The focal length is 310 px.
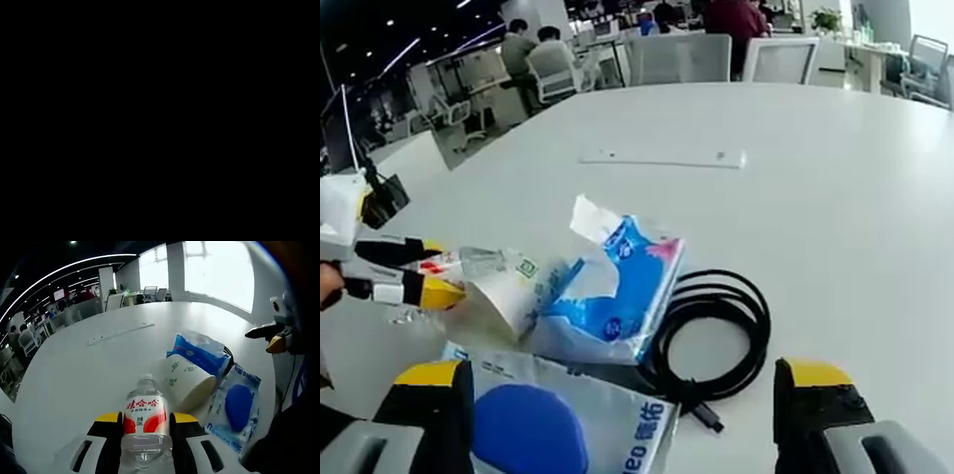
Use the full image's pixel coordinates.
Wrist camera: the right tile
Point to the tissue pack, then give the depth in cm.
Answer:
(612, 287), 20.8 cm

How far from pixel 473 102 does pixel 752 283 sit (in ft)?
16.800

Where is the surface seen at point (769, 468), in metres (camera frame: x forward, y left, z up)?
(0.148, -0.090, -0.155)

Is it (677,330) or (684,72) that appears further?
(684,72)

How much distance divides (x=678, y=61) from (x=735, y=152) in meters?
0.775

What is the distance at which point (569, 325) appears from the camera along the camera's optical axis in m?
0.208

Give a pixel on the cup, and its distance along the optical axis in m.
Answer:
[507,291], 0.243 m

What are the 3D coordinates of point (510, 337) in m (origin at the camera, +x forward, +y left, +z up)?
(0.275, 0.122, -0.100)

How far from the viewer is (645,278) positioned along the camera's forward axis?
0.827 feet

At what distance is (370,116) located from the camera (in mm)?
3394

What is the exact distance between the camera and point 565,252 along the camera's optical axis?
1.200 ft

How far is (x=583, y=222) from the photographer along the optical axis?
0.261 m

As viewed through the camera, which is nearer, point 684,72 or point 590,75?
point 684,72

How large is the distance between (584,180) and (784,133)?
38.6cm

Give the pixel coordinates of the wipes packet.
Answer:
(561, 443)

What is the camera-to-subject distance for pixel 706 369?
219 millimetres

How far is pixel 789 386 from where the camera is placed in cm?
7.9

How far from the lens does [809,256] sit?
0.937 ft

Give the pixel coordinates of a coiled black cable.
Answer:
(707,331)

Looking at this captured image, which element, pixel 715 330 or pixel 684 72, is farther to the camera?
pixel 684 72

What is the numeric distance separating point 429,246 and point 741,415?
1.164 ft
